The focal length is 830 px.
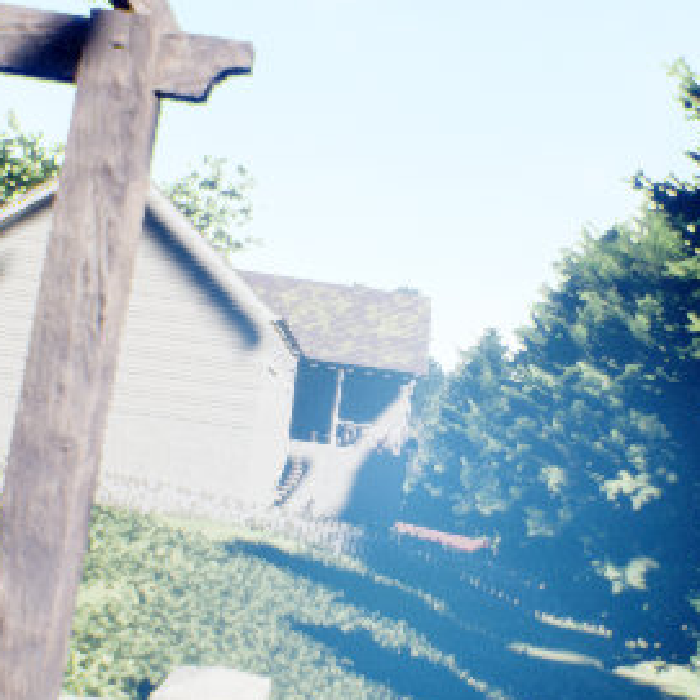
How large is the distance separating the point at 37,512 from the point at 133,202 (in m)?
0.77

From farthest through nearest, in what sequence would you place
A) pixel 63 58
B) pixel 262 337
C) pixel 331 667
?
pixel 262 337, pixel 331 667, pixel 63 58

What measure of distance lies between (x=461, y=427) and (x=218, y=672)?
142 feet

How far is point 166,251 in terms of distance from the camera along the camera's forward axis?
83.5ft

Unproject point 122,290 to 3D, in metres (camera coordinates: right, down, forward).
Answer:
(-0.55, -0.14, 2.11)

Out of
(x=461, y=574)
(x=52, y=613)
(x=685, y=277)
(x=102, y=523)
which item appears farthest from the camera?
(x=461, y=574)

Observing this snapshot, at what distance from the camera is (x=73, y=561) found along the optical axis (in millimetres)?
2006

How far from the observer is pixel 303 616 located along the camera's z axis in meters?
13.8

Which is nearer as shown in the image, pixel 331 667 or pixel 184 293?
pixel 331 667

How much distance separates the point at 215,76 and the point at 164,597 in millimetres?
11444

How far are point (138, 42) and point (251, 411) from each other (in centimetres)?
2294

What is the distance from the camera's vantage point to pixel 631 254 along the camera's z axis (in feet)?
60.9

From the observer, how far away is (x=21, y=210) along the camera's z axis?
2524 centimetres

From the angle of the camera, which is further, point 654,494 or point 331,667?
point 654,494

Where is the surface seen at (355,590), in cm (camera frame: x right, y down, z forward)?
(15, 497, 1688)

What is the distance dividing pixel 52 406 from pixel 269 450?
91.4 ft

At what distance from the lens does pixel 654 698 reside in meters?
14.3

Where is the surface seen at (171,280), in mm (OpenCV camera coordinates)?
(-5229, -2027, 25347)

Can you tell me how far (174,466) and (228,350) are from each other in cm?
375

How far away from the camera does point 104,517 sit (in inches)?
775

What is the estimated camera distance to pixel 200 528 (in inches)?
822

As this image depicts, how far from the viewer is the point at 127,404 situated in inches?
979

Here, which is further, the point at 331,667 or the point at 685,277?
the point at 685,277
